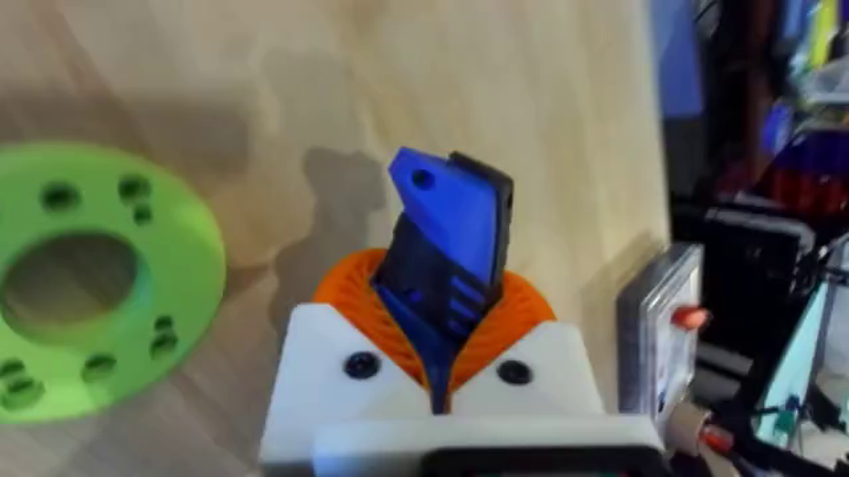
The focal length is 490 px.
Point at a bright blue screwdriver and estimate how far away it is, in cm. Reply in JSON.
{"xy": [445, 245], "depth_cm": 16.5}
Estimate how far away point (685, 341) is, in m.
0.534
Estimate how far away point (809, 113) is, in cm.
117.6
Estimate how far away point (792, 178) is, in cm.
196.8
